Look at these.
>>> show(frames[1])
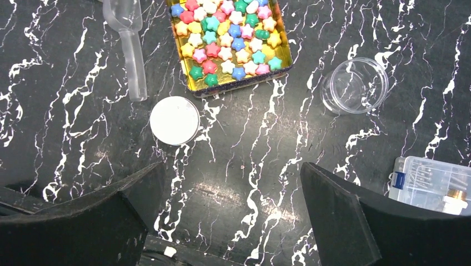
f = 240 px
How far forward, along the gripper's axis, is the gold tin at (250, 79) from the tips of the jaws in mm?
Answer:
224
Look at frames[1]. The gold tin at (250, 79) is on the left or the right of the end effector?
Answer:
right
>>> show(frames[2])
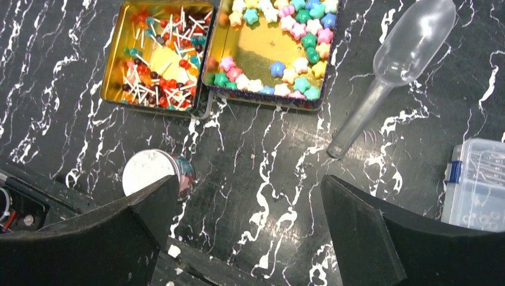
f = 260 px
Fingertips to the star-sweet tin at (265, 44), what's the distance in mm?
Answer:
309
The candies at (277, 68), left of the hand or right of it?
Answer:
right
